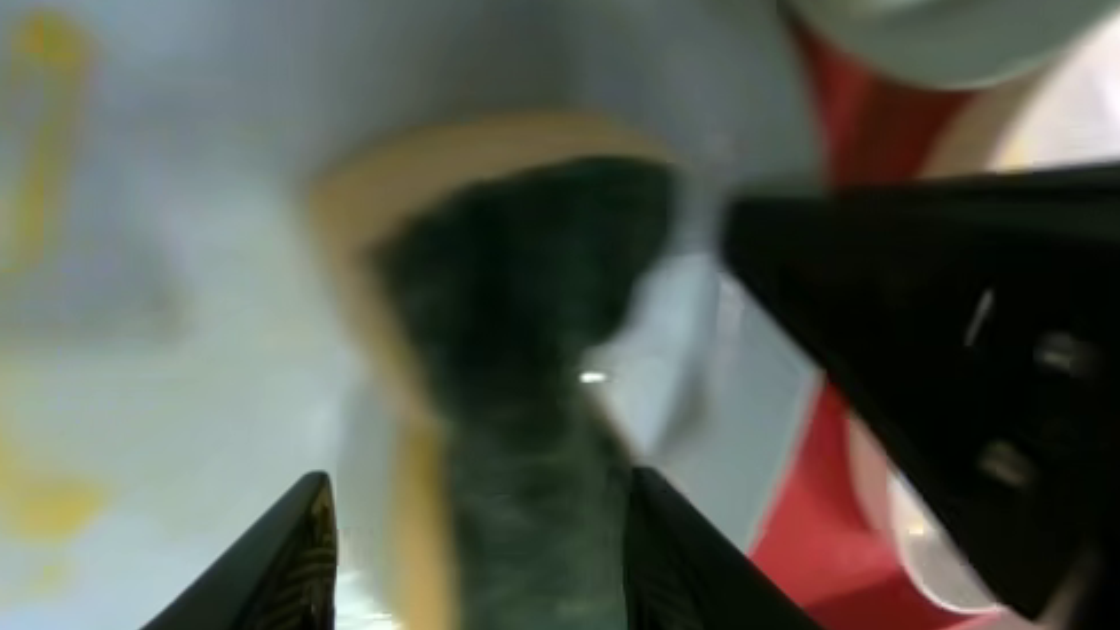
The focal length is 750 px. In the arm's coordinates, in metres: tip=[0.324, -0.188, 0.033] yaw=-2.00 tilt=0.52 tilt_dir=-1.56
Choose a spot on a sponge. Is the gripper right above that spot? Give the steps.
Sponge: at (507, 383)
Going straight down, the gripper lands at: (423, 446)
Gap right in the image ≈ 0.010 m
Gap up in the image ≈ 0.012 m
Image right, in the arm's axes = (cos(yaw), sin(yaw)) = (cos(-2.00), sin(-2.00)) = (-0.416, -0.909)
Image up, in the arm's axes = (-sin(yaw), cos(yaw)) = (0.909, -0.416)
Move = gap right × image right + gap up × image up = 0.010 × (-0.416, -0.909) + 0.012 × (0.909, -0.416) = (0.007, -0.014) m
New position = tip + move = (0.324, -0.188) + (0.007, -0.014) = (0.331, -0.202) m
Distance to move = √(0.007² + (-0.014)²) = 0.016 m
Lined up (within 0.02 m)? 0.016 < 0.02, so yes
